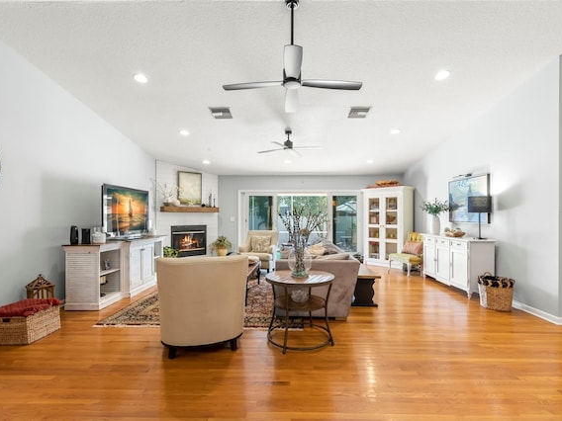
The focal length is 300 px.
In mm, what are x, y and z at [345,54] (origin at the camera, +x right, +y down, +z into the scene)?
(627, -1512, 2917)

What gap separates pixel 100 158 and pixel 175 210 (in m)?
2.54

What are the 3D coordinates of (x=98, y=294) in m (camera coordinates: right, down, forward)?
(-2.32, 1.07, 3.80)

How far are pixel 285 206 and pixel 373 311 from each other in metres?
5.27

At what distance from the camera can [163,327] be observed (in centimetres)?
253

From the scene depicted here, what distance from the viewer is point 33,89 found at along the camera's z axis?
3385 millimetres

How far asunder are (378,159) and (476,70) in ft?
11.6

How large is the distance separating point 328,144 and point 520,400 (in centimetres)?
455

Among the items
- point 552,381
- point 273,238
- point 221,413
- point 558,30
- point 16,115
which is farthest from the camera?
point 273,238

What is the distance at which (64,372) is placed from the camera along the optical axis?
89.9 inches

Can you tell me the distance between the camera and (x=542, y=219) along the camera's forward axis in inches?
136

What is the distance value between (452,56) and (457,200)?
2.93m

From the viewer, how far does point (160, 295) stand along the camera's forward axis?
2496 mm

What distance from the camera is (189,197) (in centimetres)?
762

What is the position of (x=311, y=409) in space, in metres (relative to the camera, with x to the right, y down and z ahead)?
(0.18, 1.22, 1.84)

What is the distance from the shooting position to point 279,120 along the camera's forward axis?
4.53m

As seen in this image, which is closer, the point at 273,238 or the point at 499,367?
the point at 499,367

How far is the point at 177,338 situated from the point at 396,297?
3.17m

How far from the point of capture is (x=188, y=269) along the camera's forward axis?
2405 mm

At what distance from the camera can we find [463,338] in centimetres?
291

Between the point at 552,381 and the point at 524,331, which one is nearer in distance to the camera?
the point at 552,381

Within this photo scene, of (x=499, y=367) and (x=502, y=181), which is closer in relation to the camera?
(x=499, y=367)

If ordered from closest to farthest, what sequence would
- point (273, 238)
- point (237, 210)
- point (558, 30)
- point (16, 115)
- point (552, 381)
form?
point (552, 381) < point (558, 30) < point (16, 115) < point (273, 238) < point (237, 210)
